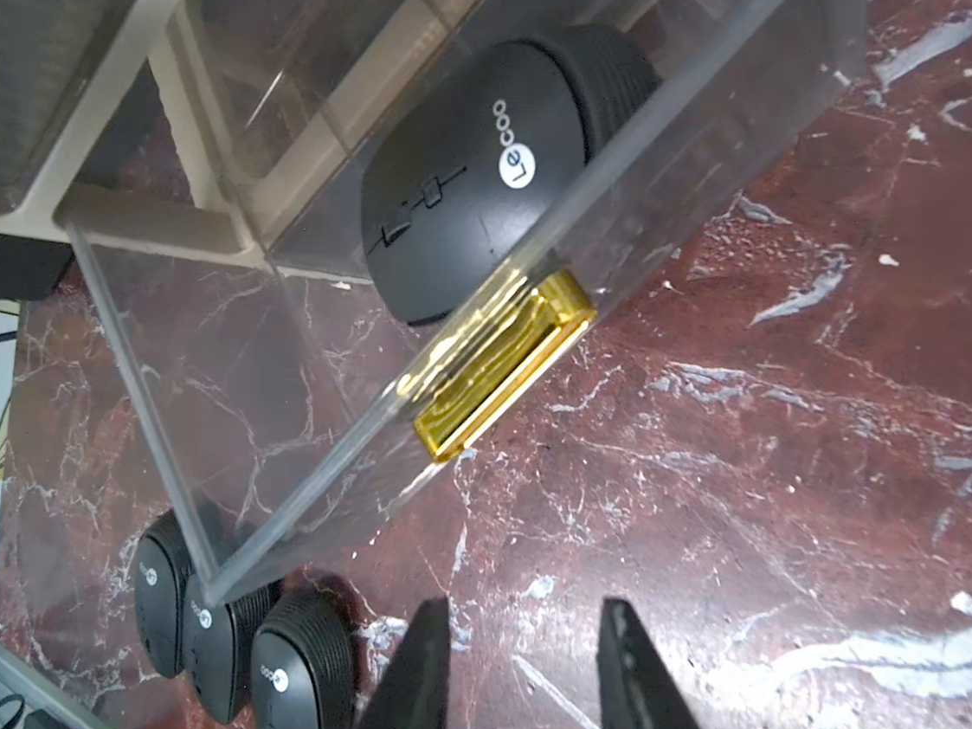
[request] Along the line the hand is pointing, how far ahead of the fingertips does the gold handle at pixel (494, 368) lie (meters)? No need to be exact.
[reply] about 0.04 m
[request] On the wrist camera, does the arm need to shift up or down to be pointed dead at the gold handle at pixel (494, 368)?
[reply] up
